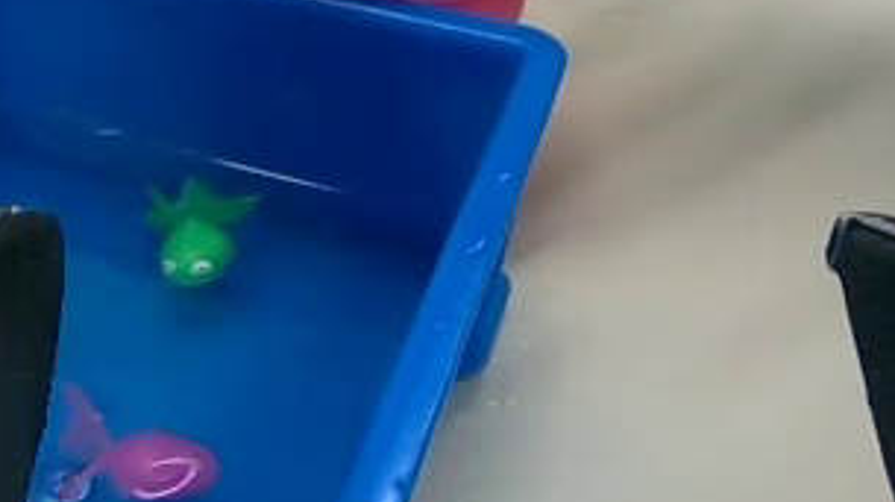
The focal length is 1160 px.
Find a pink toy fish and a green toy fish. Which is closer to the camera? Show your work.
Pink toy fish: pixel (156, 465), depth ~ 25.3 cm
Green toy fish: pixel (195, 253), depth ~ 30.0 cm
Depths: 25.3 < 30.0
Closer: pink toy fish
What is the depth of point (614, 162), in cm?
37.9
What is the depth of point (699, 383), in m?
0.310
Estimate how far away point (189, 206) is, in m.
0.319
